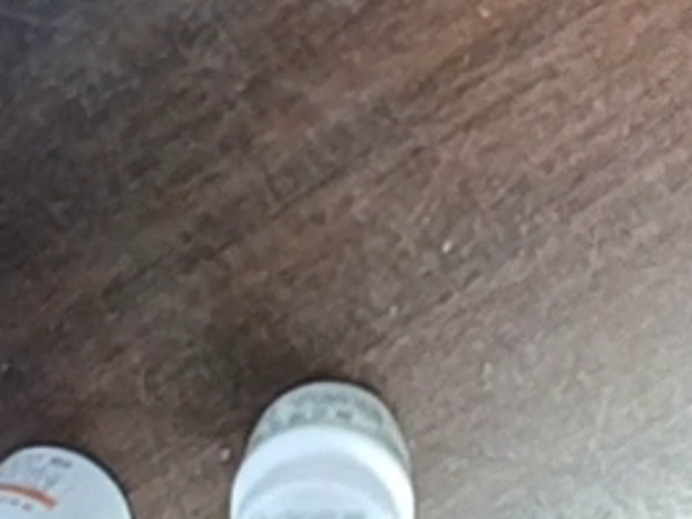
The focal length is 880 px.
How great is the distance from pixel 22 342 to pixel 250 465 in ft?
0.20

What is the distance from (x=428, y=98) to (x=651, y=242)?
52 mm

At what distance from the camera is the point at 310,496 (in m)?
0.12

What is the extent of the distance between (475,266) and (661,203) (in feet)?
0.13

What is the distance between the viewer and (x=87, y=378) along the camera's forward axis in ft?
0.56

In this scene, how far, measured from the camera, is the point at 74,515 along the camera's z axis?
0.15 m

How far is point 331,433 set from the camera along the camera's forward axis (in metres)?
0.14

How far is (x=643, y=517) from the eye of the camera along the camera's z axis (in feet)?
0.56

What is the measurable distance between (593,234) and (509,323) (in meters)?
0.02

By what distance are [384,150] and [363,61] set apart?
0.02 meters

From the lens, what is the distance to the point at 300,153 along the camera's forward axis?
0.16 metres

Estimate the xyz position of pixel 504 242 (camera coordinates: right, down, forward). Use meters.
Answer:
(0.030, -0.003, 0.165)

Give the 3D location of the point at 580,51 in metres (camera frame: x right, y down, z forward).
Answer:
(0.045, -0.039, 0.161)

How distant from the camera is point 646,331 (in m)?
0.17

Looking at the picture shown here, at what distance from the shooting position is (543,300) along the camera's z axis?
167mm

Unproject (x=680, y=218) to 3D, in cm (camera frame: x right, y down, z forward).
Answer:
(6.5, -0.7, 16.4)

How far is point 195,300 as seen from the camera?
16.8 centimetres

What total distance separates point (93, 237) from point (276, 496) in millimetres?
71
